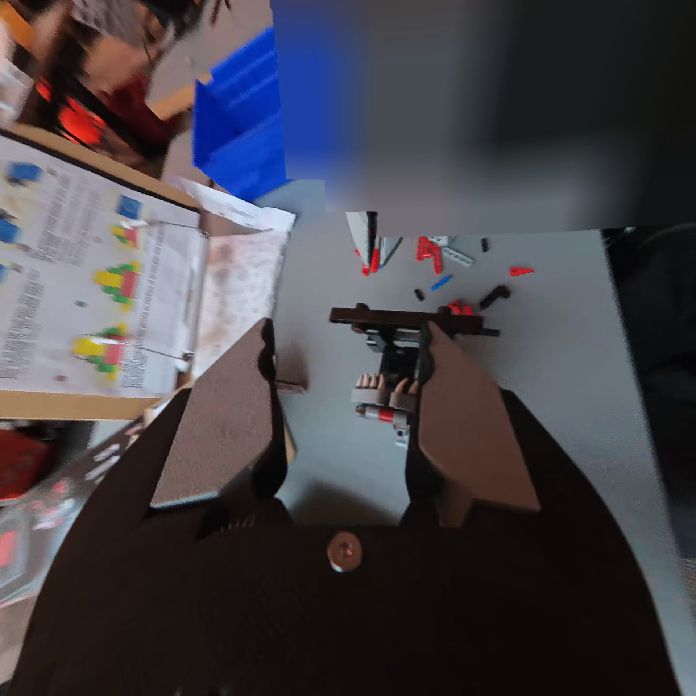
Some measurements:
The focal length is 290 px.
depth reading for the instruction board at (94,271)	13.6 inches
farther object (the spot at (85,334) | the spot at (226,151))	the spot at (226,151)
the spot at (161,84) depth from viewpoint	25.1 inches
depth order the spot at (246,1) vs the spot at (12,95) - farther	the spot at (12,95)
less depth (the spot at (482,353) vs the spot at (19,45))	the spot at (482,353)
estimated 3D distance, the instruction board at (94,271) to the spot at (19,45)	78.6 inches
